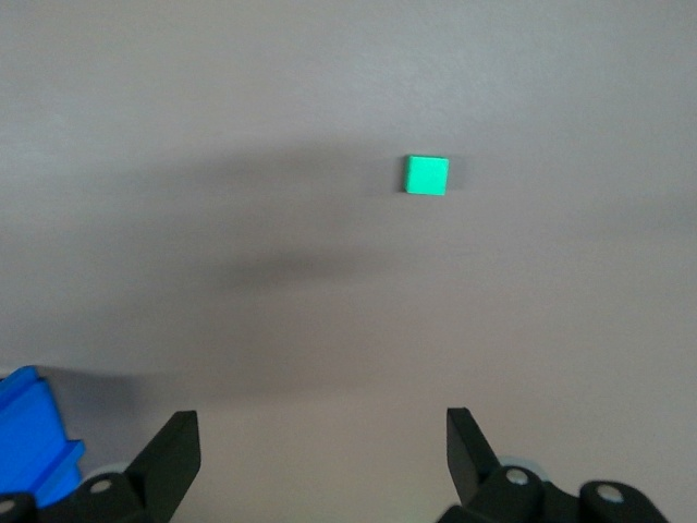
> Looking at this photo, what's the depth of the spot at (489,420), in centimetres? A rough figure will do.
Close to 53 centimetres.
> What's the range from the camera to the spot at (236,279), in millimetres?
Its depth is about 477 millimetres.
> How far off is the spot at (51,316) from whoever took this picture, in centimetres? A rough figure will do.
About 50 centimetres from the camera.
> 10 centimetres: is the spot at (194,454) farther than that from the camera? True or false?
True
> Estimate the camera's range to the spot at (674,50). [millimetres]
391 millimetres, roughly.
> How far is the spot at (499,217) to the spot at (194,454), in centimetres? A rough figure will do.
39 centimetres
